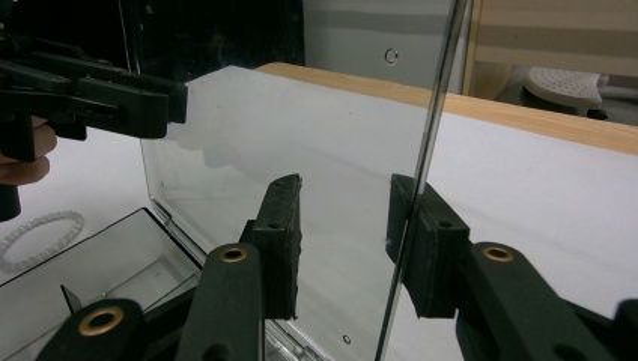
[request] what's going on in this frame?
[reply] A black two-finger gripper is at the edge of a raised clear lid on a plastic box, with another black gripper and a hand at the left.
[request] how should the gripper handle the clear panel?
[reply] Pinch it gently near the edge and swing it slowly so the thin plastic doesn't crack or scratch.
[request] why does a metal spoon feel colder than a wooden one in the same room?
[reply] Metal conducts heat away from your hand faster than wood does.
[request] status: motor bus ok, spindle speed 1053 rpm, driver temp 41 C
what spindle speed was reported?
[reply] 1053 rpm
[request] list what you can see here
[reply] Clear plastic box with an open lid, white beaded loop, black gripper fingers, part of a hand, and a white tabletop with a wood-look edge.
[request] How far is the surface at (59, 193) from the lid near (300, 136)?
[reply] 0.347 m.
[request] Measure how much further back the surface at (572, 48) is relative to the surface at (438, 346).
[reply] 0.915 m.
